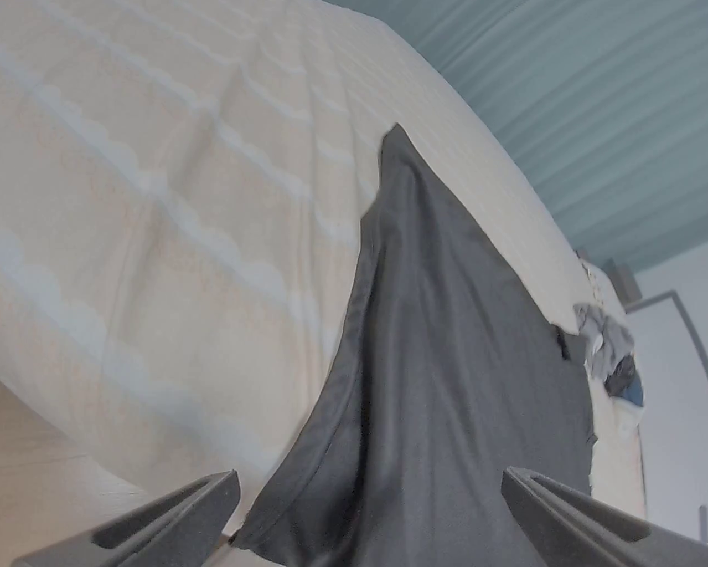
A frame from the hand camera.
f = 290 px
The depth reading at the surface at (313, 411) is 12.8 centimeters.
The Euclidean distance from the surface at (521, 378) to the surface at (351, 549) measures 25.9 centimeters.
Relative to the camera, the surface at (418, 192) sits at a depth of 28.2 centimeters.
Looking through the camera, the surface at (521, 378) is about 27.5 centimeters away.
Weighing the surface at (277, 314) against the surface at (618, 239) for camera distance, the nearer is the surface at (277, 314).
